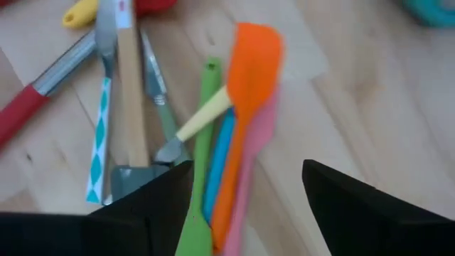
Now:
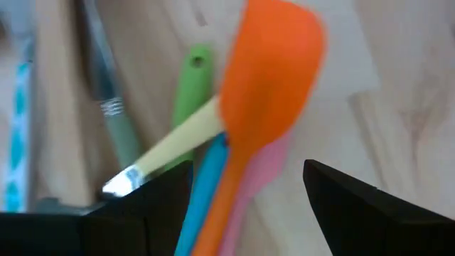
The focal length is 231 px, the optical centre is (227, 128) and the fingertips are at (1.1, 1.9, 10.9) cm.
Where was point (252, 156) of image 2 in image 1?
[251, 117]
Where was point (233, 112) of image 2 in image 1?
[236, 92]
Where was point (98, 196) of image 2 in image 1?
[154, 161]
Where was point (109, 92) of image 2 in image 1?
[158, 89]
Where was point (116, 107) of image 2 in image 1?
[163, 99]
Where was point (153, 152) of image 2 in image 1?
[187, 125]
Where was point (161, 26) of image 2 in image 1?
[187, 48]
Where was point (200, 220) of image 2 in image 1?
[219, 176]
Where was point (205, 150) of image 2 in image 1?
[221, 121]
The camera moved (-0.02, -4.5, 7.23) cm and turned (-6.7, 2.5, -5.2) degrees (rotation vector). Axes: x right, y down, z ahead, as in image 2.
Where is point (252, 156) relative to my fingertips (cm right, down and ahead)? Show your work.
Same point in image 1: (251, 117)
Lens distortion: small
With the camera's turn undone = (251, 117) rotated by (6.7, -2.5, 5.2) degrees = (243, 92)
Shift in y = 92 − 156 = -64 px
Pixels from centre = 92 − 128 = -36 px
Depth = (focal length × move down − pixels from centre × move ahead) / shift = (231 × (-4.5) − (-36) × 7.23) / (-64) = (-1039.5 − (-260.28)) / (-64) = -779.22 / (-64) = 12.2 cm
Right of the camera = (x − centre x) × depth / focal length = (252 − 227) × 12.2 / 231 = 1.3 cm
Down from the camera = (y − centre y) × depth / focal length = (156 − 128) × 12.2 / 231 = 1.5 cm
From the fingertips = (right, down, depth) − fingertips = (1.3, 1.5, 12.2) − (1.1, 1.9, 10.9) = (0.2, -0.4, 1.3) cm
Between the fingers? maybe
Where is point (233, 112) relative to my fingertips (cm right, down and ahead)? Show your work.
Same point in image 1: (236, 92)
Lens distortion: small
With the camera's turn undone = (236, 92) rotated by (6.7, -2.5, 5.2) degrees = (231, 64)
Shift in y = 64 − 112 = -48 px
Pixels from centre = 64 − 128 = -64 px
Depth = (focal length × move down − pixels from centre × move ahead) / shift = (231 × (-4.5) − (-64) × 7.23) / (-48) = (-1039.5 − (-462.72)) / (-48) = -576.78 / (-48) = 12.0 cm
Right of the camera = (x − centre x) × depth / focal length = (233 − 227) × 12.0 / 231 = 0.3 cm
Down from the camera = (y − centre y) × depth / focal length = (112 − 128) × 12.0 / 231 = -0.8 cm
From the fingertips = (right, down, depth) − fingertips = (0.3, -0.8, 12.0) − (1.1, 1.9, 10.9) = (-0.8, -2.7, 1.1) cm
Between the fingers? no
